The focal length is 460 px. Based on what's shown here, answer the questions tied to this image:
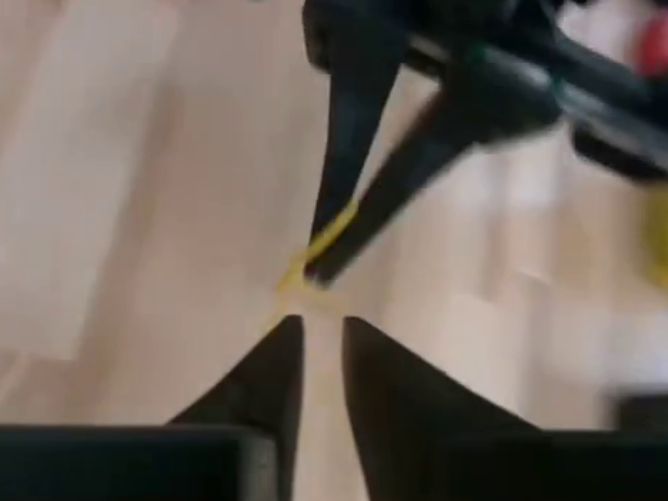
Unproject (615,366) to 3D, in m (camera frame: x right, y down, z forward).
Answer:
(0.203, 0.084, 0.355)

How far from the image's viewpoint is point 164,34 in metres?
0.197

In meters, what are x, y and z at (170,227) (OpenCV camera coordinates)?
(-0.069, -0.010, 0.188)

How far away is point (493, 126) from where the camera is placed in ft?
0.426

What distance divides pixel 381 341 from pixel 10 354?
5.45 inches

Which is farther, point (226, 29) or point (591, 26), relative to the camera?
point (591, 26)

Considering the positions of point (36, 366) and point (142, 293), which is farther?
point (142, 293)

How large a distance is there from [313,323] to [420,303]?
6.9 cm

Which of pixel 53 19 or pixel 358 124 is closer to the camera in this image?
pixel 358 124

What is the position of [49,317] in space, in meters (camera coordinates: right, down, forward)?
(-0.105, 0.025, 0.159)

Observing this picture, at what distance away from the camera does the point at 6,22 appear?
0.535 ft

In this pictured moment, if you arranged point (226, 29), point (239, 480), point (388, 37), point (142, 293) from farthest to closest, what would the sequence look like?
1. point (226, 29)
2. point (142, 293)
3. point (388, 37)
4. point (239, 480)

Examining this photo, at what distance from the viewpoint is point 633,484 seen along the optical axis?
3.7 centimetres

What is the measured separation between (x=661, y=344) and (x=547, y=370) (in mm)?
148

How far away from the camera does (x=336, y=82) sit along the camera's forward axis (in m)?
0.131

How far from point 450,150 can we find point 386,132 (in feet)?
0.432

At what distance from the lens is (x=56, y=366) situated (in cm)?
15.9

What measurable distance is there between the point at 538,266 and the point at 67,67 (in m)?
0.294

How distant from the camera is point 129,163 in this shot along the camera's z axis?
0.182m

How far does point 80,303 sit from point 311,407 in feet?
0.366

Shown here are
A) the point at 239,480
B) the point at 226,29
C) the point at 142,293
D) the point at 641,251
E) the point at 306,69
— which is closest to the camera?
the point at 239,480

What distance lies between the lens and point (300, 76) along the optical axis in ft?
0.769

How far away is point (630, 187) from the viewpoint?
0.399 meters
